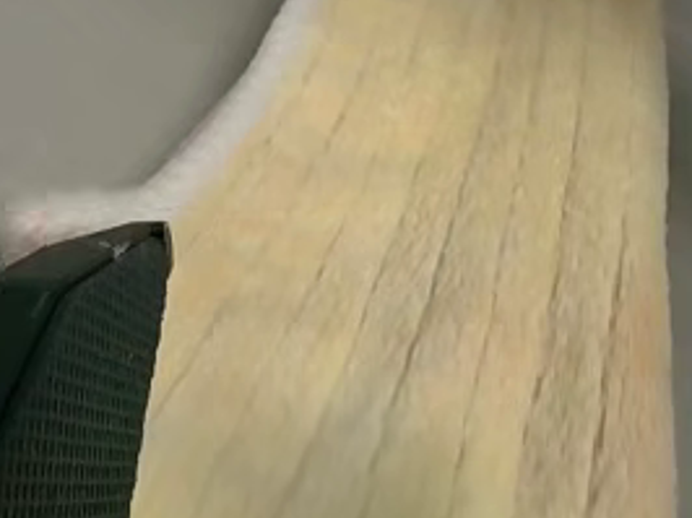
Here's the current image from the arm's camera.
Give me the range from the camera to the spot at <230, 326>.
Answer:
19.2 cm.
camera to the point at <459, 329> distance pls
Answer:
21.5 cm.
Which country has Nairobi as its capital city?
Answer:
Kenya
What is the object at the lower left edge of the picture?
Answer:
It is a dark gripper finger with a textured, grid-patterned surface.
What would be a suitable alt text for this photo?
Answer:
A close-up of a pale yellow surface with dark streaks, seen beside a dark textured gripper finger.
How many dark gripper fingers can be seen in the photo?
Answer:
There is one dark gripper finger in view.
